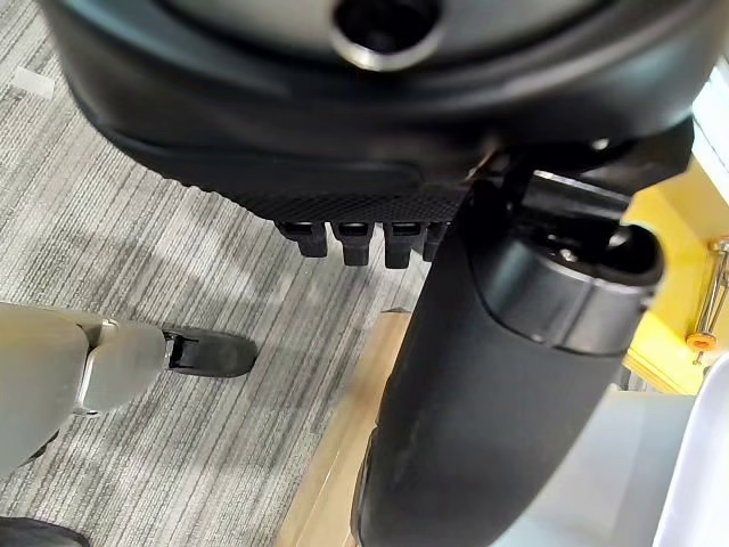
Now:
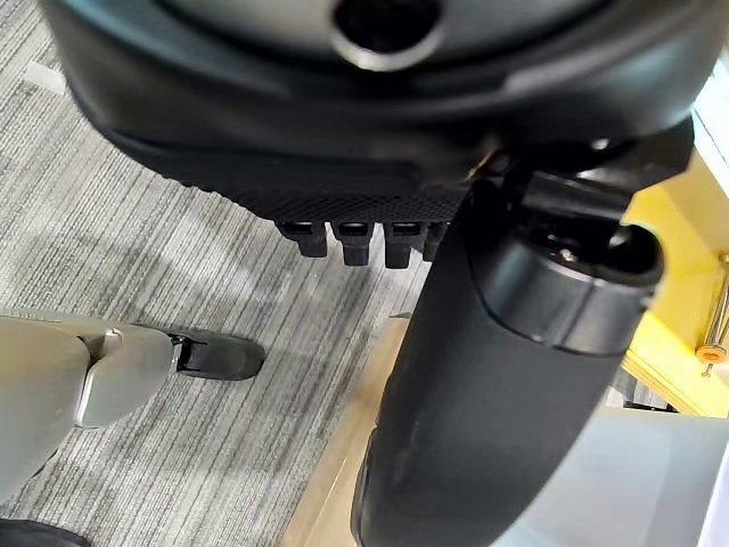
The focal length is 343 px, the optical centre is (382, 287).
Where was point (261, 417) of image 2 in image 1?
[255, 413]
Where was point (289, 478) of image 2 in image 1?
[284, 472]
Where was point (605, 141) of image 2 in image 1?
on the gripper
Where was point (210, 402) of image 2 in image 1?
[203, 399]
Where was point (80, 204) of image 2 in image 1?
[70, 206]
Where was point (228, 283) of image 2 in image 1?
[219, 281]
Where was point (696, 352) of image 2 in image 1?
[686, 341]
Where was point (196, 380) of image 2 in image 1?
[189, 377]
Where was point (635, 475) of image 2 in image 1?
[608, 455]
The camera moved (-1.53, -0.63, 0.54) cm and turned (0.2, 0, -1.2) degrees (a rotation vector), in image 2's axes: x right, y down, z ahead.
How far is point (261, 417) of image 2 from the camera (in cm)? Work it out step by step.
Match in image 1: (255, 413)
Lens distortion: small
Corrected for the turn = (255, 413) rotated by (-0.2, 0, 1.2) degrees = (252, 412)
Shift in x = 252 − 261 = -9 px, too small to triangulate
Estimated depth ≈ 50.9 cm
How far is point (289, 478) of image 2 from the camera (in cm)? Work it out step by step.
Match in image 1: (284, 472)
Lens distortion: small
Corrected for the turn = (284, 472) rotated by (-0.2, 0, 1.2) degrees = (280, 471)
Shift in x = 280 − 289 = -9 px, too small to triangulate
Estimated depth ≈ 52.0 cm
